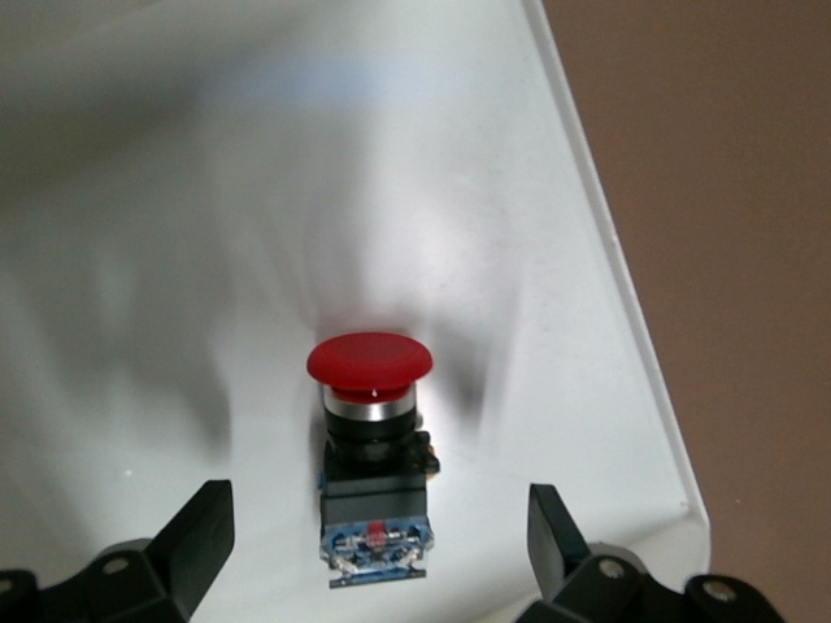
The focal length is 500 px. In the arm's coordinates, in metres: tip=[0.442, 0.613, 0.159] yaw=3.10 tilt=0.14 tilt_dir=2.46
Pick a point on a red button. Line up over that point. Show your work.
Red button: pixel (368, 366)
Spot straight below the gripper: (384, 486)
Gap right in the picture ≈ -0.005 m
Gap up in the picture ≈ 0.041 m
Picture right, in the arm's axes = (cos(yaw), sin(yaw)) = (cos(3.10), sin(3.10)) = (-0.999, 0.042)
Picture up, in the arm's axes = (-sin(yaw), cos(yaw)) = (-0.042, -0.999)
Move = gap right · picture right + gap up · picture up = -0.005 · (-0.999, 0.042) + 0.041 · (-0.042, -0.999) = (0.003, -0.041) m
New position = tip + move = (0.442, 0.613) + (0.003, -0.041) = (0.445, 0.572) m
Length of the move = √(0.003² + (-0.041)²) = 0.041 m
Lined up to begin with (within 0.02 m)? 0.041 ≥ 0.02, so no
